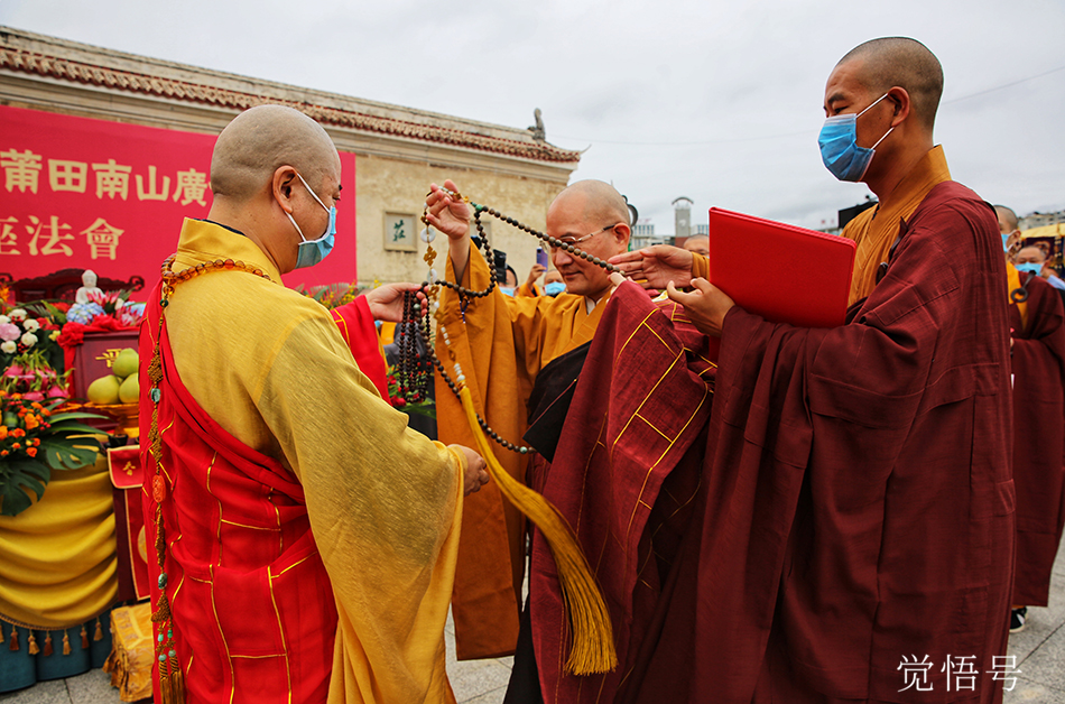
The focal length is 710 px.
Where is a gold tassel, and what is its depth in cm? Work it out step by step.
Location: (567, 564)
Edge pixels: (466, 387), (612, 667)
Size in the image = √((612 − 466)² + (667 − 387)²) = 316 px
Physical size ≈ 51.1 cm
Distance = focal length × physical size ÷ size in the image = 710 × 51.1 ÷ 316 = 114.8 cm
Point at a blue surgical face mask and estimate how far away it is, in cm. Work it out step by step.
Location: (314, 246)
Edge pixels: (298, 172), (312, 266)
Size in the image = √((312 − 298)² + (266 − 172)²) = 95 px
Physical size ≈ 14.3 cm
Distance = focal length × physical size ÷ size in the image = 710 × 14.3 ÷ 95 = 106.9 cm
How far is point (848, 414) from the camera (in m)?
0.938
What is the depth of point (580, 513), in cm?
119.2
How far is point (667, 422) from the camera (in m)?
1.074
